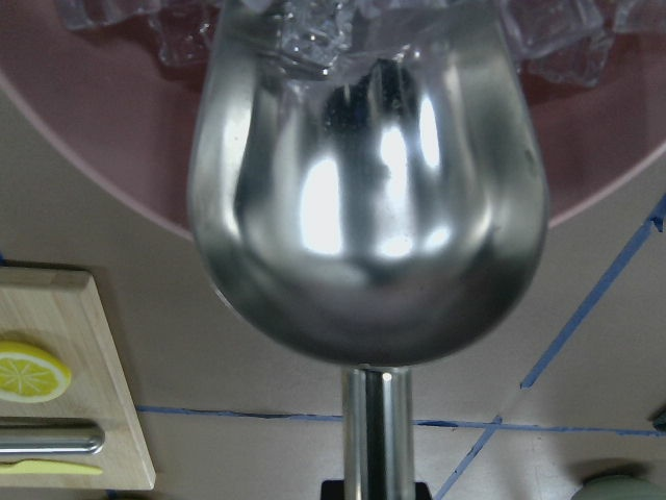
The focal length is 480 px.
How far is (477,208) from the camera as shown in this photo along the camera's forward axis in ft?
0.472

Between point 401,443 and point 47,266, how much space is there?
0.879 feet

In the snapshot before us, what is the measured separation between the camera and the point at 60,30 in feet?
0.451

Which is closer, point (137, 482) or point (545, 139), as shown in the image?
point (545, 139)

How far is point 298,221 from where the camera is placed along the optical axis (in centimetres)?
14.5

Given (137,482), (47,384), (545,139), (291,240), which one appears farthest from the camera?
(137,482)

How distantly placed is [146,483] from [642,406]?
50.5 centimetres

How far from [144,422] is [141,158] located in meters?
0.371

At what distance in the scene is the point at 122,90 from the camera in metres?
0.153

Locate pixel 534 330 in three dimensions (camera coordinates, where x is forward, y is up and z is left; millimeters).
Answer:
(361, -62, -150)

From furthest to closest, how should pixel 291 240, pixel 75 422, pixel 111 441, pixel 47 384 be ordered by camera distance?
pixel 111 441
pixel 75 422
pixel 47 384
pixel 291 240

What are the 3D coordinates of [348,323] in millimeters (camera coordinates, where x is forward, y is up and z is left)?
(138, -21, -4)

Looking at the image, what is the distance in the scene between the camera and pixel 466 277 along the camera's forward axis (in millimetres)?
140

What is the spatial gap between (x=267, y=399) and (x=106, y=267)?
19.0 cm

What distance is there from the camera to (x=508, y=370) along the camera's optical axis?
39.8 centimetres

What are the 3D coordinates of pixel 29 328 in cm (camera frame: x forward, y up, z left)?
(32.3, -5.4, 20.5)

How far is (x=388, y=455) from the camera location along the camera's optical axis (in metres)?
0.129

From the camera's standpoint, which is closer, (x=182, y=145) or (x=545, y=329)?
(x=182, y=145)

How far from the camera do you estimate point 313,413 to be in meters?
0.442

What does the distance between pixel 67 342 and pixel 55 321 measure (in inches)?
0.92

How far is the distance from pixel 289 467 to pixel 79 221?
0.369 m

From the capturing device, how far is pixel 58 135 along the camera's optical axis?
0.133m

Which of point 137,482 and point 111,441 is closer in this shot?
point 111,441
